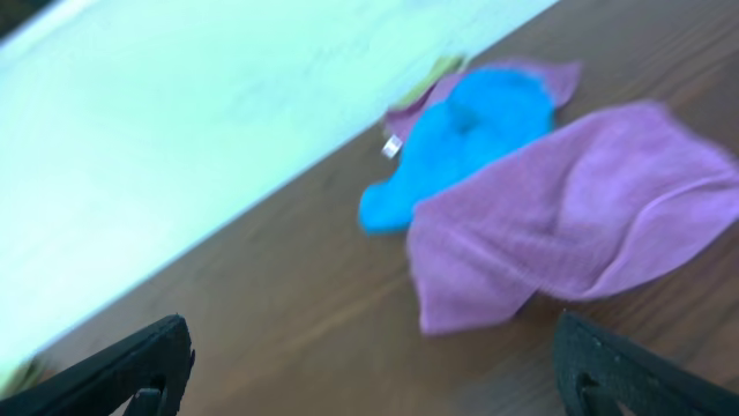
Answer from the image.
Which of the two, the white tag at (390, 148) or the soft orchid-purple microfibre cloth at (598, 207), is closer to the fingers of the gripper?
The soft orchid-purple microfibre cloth is nearer.
Give the distance from the end effector fingertips to the blue cloth at (491, 117).
Approximately 30.6cm.
